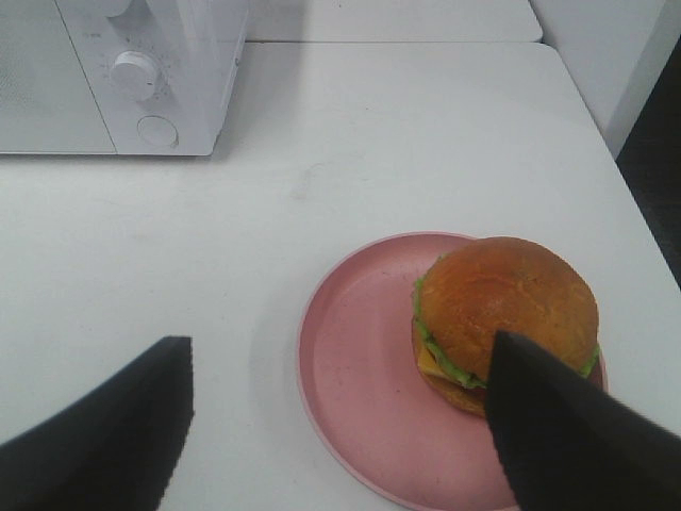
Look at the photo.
<question>If the gripper were to line up with the burger, would it shift left or right?</question>
<answer>Right</answer>
<question>If the gripper were to line up with the plate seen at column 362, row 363, would it shift left or right?</question>
<answer>Right</answer>
<question>How much farther forward along the gripper's pointing direction is the plate than the fingertips?</question>
<answer>Approximately 22.0 centimetres</answer>
<question>The burger — depth?</question>
<answer>Approximately 29.8 centimetres</answer>
